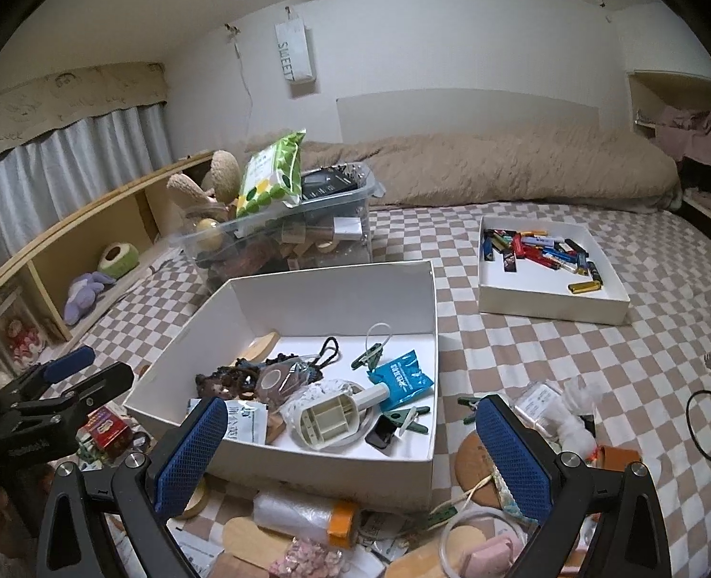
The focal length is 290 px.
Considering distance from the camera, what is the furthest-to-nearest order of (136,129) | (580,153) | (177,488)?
1. (136,129)
2. (580,153)
3. (177,488)

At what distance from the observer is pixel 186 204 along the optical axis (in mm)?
455

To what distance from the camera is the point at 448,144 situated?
2.925 ft

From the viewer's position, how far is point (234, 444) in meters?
0.178

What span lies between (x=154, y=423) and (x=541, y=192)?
104.5 centimetres

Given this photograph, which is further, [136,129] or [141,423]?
[136,129]

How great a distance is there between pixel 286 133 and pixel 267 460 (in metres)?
1.209

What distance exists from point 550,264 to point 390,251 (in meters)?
0.354

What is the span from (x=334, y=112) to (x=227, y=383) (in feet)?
3.713

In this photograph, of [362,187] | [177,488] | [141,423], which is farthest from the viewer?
[362,187]

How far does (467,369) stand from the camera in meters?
0.346

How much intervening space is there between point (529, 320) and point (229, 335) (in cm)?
47.2

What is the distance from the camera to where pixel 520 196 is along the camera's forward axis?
79.0cm

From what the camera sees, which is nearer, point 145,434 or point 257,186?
point 145,434

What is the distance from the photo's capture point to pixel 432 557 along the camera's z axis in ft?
0.493

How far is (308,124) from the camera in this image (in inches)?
43.70

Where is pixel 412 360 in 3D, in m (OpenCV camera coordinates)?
(0.072, 0.089, 0.353)

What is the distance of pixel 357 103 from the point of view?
1.033m

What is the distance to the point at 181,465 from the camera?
6.5 centimetres

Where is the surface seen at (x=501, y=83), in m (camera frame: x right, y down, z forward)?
(0.586, -0.847, 0.865)

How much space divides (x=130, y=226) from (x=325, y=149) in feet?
2.842

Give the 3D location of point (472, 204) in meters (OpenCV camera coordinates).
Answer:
(0.371, -0.275, 0.858)

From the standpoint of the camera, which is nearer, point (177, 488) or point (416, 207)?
point (177, 488)
